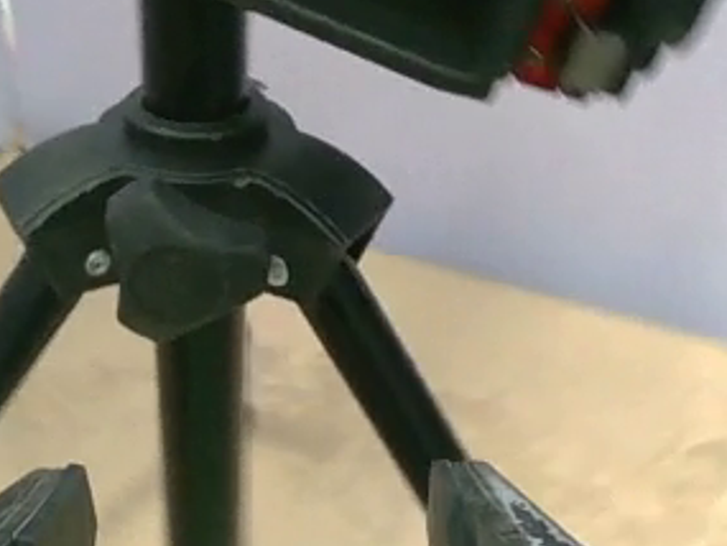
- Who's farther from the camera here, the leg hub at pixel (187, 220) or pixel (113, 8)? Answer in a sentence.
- Looking at the leg hub at pixel (187, 220) and pixel (113, 8), the one further back is pixel (113, 8).
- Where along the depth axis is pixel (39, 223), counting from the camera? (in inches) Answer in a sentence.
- Pixel (39, 223) sits 7 in from the camera.
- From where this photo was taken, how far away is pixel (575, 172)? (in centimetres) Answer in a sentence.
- The distance from the camera to pixel (575, 172) is 64 cm.
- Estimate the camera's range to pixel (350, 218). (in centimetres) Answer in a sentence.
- The estimated depth of pixel (350, 218) from the camera is 20 cm.
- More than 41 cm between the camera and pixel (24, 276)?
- No
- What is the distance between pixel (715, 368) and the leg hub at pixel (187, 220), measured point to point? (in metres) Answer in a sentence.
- Going straight from pixel (715, 368) to the leg hub at pixel (187, 220) covers 0.46 m.
